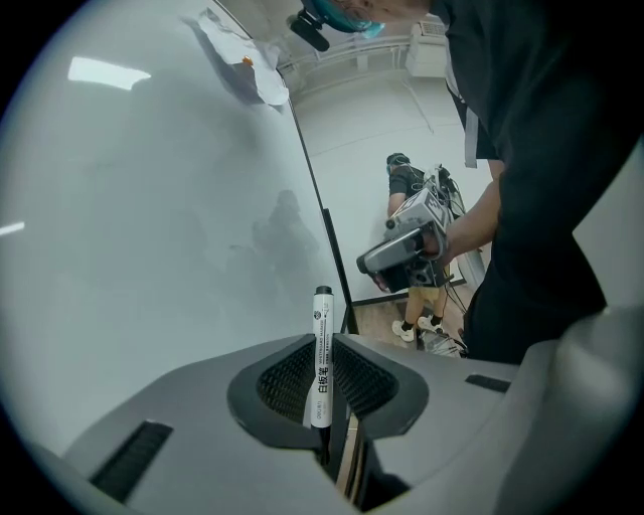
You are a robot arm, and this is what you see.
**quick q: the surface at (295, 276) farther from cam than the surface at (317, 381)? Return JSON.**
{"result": true}

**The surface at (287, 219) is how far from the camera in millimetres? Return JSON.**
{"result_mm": 223}

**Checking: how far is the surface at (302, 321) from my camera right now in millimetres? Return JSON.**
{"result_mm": 200}

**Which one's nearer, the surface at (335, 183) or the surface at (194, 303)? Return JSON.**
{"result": "surface at (194, 303)"}

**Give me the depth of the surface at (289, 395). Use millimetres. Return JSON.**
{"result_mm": 72}

